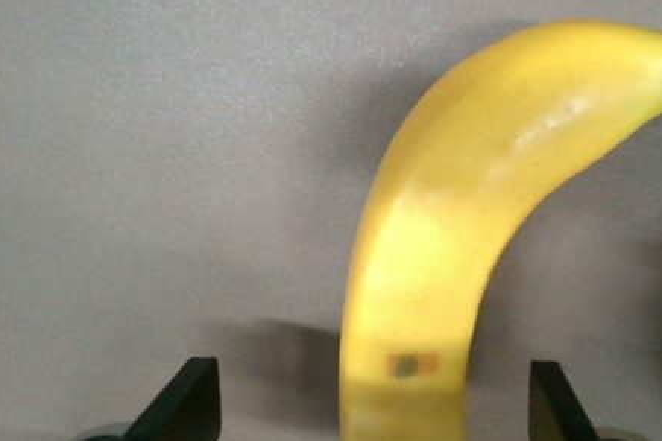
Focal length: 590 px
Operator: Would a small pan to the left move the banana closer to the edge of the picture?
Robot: Yes
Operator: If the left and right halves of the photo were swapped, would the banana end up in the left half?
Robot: Yes
